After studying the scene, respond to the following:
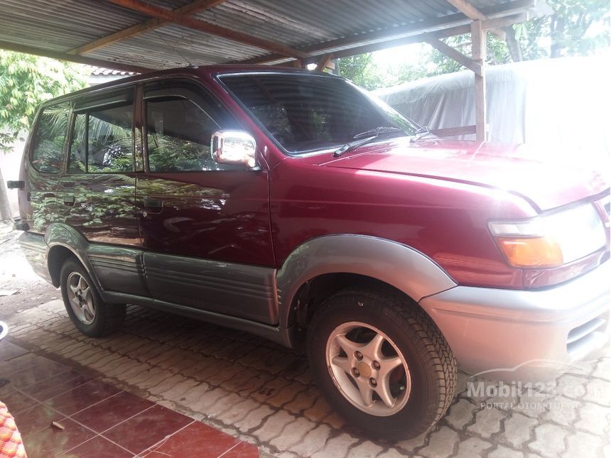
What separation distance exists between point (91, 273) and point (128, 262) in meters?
0.59

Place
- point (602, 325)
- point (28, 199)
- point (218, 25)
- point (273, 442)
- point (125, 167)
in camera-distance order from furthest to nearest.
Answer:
1. point (218, 25)
2. point (28, 199)
3. point (125, 167)
4. point (273, 442)
5. point (602, 325)

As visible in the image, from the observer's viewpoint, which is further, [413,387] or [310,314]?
[310,314]

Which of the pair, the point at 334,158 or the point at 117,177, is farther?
the point at 117,177

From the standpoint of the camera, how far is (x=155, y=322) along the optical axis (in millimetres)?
4348

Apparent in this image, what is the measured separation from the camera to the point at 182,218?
2.86 metres

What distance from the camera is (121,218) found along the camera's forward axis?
10.7 feet

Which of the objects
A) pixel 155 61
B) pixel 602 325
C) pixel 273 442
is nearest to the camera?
pixel 602 325

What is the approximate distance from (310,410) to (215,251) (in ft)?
3.60

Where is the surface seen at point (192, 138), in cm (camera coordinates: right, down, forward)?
(-71, -57, 285)

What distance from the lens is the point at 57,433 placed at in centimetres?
266

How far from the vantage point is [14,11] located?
177 inches

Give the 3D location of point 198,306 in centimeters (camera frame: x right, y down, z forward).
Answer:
(-70, 51, 295)

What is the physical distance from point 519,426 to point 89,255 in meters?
3.19

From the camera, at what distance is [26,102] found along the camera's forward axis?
30.8 feet

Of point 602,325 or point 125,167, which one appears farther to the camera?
point 125,167

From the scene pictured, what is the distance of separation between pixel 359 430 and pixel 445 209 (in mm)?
1273

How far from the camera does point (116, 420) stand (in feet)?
8.93

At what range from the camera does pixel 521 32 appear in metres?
11.4

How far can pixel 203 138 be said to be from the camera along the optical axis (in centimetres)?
279

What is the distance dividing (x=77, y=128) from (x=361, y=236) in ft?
9.25

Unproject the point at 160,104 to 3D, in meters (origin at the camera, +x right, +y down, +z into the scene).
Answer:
(-0.98, -0.84, 3.04)

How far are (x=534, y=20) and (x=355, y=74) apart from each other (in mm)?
6299
